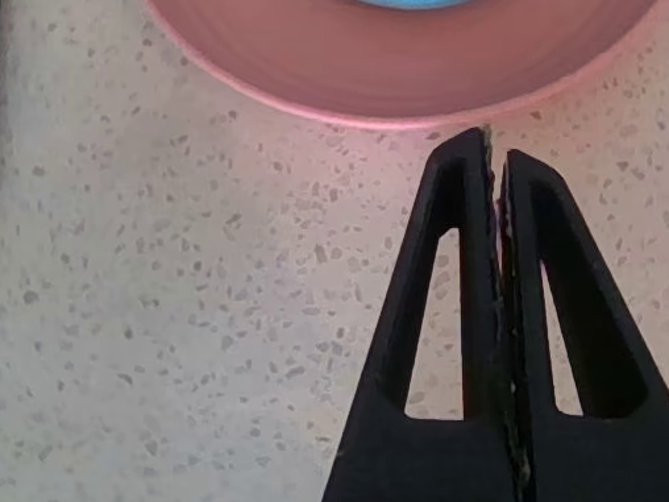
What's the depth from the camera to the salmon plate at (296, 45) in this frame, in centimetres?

It's about 26.9 cm away.

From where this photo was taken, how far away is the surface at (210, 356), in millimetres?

The camera is 260 mm from the surface at (210, 356).

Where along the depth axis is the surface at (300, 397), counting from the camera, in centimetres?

Its depth is about 25.3 cm.

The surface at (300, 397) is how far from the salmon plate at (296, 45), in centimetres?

approx 10.9 cm

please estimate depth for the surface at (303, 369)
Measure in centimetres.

Its depth is about 25.5 cm.

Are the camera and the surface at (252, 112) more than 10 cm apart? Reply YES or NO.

YES

